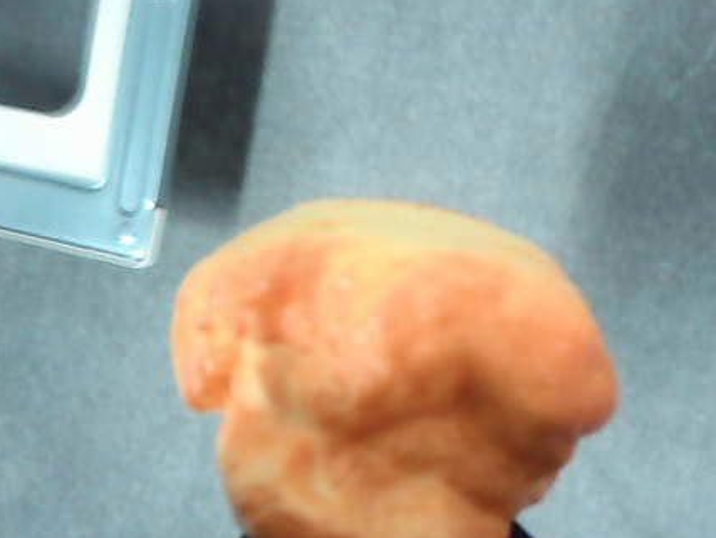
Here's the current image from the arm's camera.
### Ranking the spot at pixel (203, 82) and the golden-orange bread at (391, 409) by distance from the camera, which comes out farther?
The spot at pixel (203, 82).

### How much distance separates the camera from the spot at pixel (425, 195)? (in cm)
Roughly 26.3 centimeters from the viewpoint.

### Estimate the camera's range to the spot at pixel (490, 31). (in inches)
I'd estimate 10.1 inches.

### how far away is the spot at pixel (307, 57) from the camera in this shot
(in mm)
About 272 millimeters.

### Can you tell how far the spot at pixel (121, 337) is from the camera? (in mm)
The spot at pixel (121, 337) sits about 292 millimeters away.

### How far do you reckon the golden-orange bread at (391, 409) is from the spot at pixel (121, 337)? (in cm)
Looks like 23.8 centimeters.

